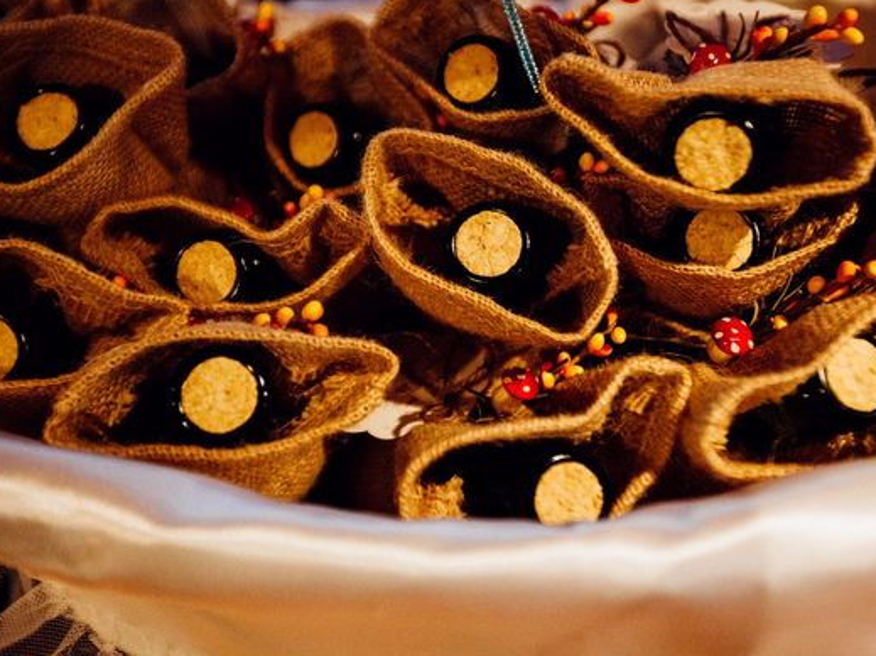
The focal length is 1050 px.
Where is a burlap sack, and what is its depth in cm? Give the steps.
Position in the image: (250, 464)
Edge pixels: (51, 417), (382, 393)
Size in the image = √((382 − 51)² + (417 − 393)²) = 332 px
Actual size ≈ 8.9 cm
Depth = focal length × actual size / size in the image = 1050 × 8.9 / 332 = 28.1 cm
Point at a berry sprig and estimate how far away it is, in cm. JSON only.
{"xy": [596, 4], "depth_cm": 31.6}
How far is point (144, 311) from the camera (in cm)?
30.7
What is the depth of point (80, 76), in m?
0.328
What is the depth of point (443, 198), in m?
0.313
